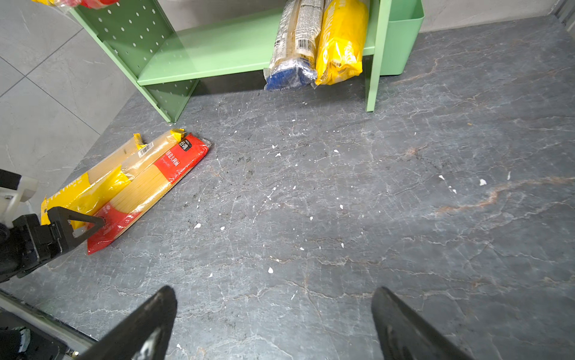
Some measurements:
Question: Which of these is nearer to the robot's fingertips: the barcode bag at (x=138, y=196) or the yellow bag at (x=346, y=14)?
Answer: The yellow bag.

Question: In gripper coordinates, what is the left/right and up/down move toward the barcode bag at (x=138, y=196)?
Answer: Left: 27.6 cm, down: 12.9 cm.

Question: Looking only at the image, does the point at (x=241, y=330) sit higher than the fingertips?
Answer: No.

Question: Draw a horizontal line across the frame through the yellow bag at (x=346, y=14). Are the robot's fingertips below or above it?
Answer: Below.

